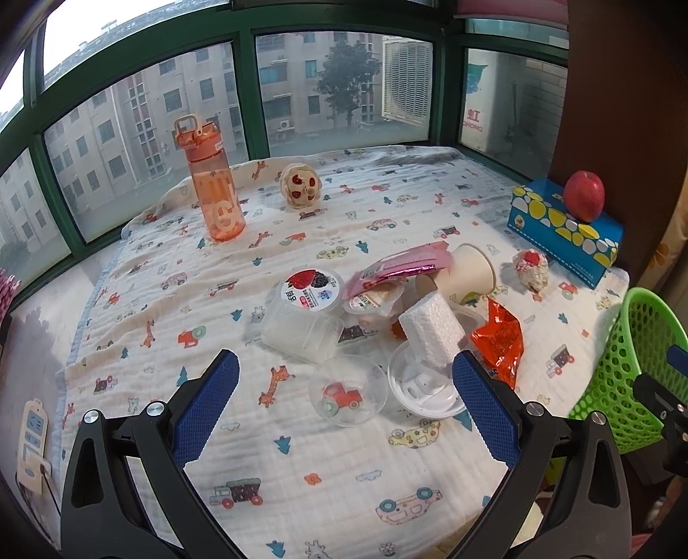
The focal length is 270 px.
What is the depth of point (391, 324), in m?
0.279
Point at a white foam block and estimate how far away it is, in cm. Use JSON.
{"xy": [433, 330], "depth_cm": 22.4}
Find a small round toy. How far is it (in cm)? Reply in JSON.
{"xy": [299, 183], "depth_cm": 47.4}
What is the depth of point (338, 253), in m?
0.410
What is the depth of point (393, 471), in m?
0.185
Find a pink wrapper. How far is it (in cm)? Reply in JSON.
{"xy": [431, 257], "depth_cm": 28.1}
